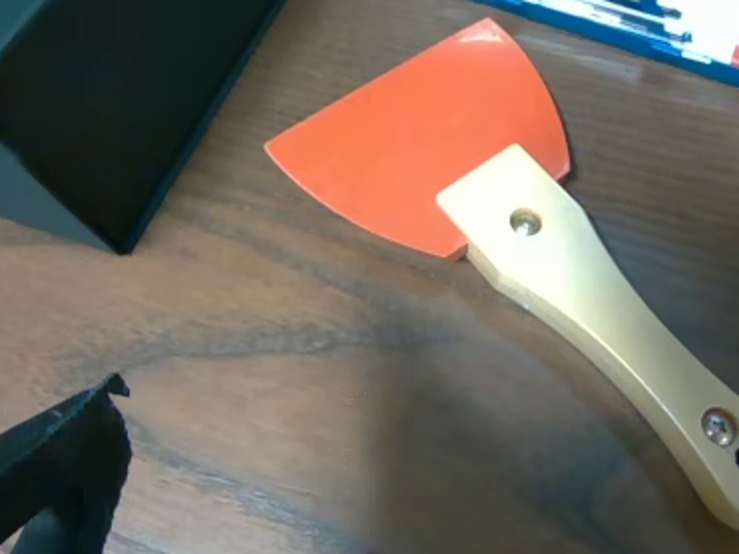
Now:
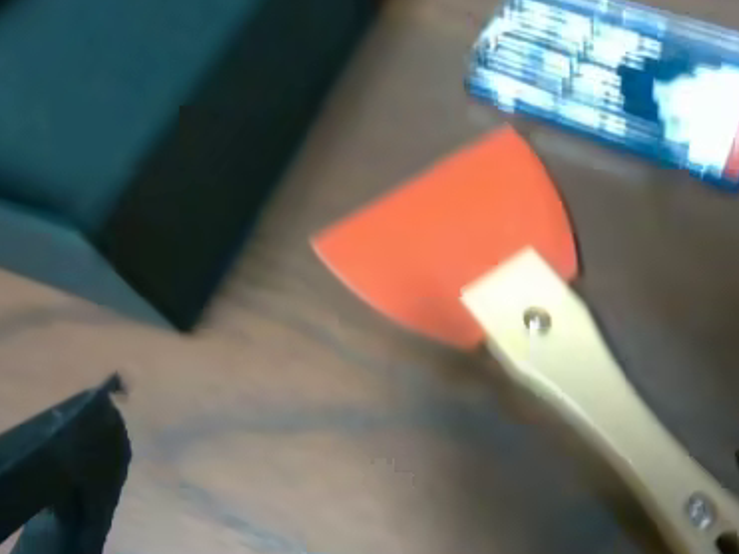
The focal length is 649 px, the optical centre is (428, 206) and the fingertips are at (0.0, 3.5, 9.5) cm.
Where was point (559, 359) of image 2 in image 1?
[552, 264]
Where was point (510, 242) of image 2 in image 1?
[494, 140]
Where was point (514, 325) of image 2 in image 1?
[500, 230]
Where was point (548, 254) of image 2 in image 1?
[537, 152]
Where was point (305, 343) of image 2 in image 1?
[259, 259]
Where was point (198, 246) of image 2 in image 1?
[128, 147]
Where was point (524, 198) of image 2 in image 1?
[508, 93]
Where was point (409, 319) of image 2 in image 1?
[377, 227]
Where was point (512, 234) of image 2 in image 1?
[496, 132]
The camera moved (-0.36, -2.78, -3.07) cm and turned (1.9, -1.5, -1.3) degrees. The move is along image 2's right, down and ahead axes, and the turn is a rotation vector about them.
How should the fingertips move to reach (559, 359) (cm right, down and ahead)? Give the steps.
Same point in image 1: (552, 264)
Lens distortion: small
Corrected for the turn = (552, 264) rotated by (-1.9, 1.5, 1.3) degrees = (569, 289)
Parallax in y = 289 - 359 = -70 px
Pixels from centre = 289 - 206 = 83 px
Depth = (focal length × move down - pixels from centre × move ahead) / parallax = (649 × (-2.78) - 83 × (-3.07)) / (-70) = (-1804.22 - (-254.81)) / (-70) = -1549.41 / (-70) = 22.1 cm
Right of the camera = (x - centre x) × depth / focal length = (559 - 428) × 22.1 / 649 = 4.5 cm
Down from the camera = (y - centre y) × depth / focal length = (359 - 206) × 22.1 / 649 = 5.2 cm
Offset = (right, down, depth) - fingertips = (4.5, 5.2, 22.1) - (0.0, 3.5, 9.5) = (4.5, 1.7, 12.6) cm
Is that point where the fingertips would close? no
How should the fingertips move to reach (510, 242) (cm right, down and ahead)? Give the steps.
Same point in image 1: (494, 140)
Lens distortion: small
Corrected for the turn = (494, 140) rotated by (-1.9, 1.5, 1.3) degrees = (512, 163)
Parallax in y = 163 - 242 = -79 px
Pixels from centre = 163 - 206 = -43 px
Depth = (focal length × move down - pixels from centre × move ahead) / parallax = (649 × (-2.78) - (-43) × (-3.07)) / (-79) = (-1804.22 - 132.01) / (-79) = -1936.23 / (-79) = 24.5 cm
Right of the camera = (x - centre x) × depth / focal length = (510 - 428) × 24.5 / 649 = 3.1 cm
Down from the camera = (y - centre y) × depth / focal length = (242 - 206) × 24.5 / 649 = 1.4 cm
Offset = (right, down, depth) - fingertips = (3.1, 1.4, 24.5) - (0.0, 3.5, 9.5) = (3.1, -2.1, 15.0) cm
Is that point where the fingertips would close? no
